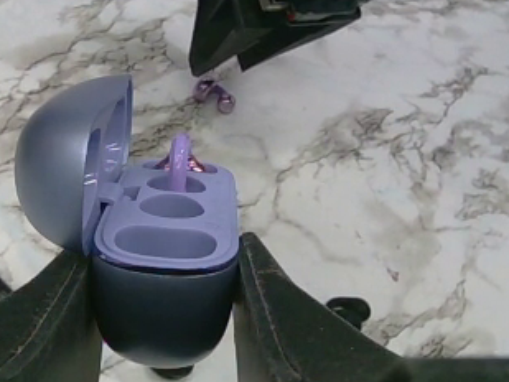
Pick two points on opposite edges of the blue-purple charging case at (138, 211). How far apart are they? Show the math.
True size ≈ 5.5 cm
Edge pixels: (63, 91), (220, 340)
Size in the image = √((220 - 63)² + (340 - 91)²) = 294 px
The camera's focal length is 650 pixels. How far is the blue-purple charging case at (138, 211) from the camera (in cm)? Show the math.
Depth = focal length · true size / size in the image = 650 · 5.5 / 294 = 12.2 cm
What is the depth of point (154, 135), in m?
0.397
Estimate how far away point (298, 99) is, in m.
0.460
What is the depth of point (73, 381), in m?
0.110
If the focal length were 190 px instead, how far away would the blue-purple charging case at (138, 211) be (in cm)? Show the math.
Depth = focal length · true size / size in the image = 190 · 5.5 / 294 = 3.6 cm
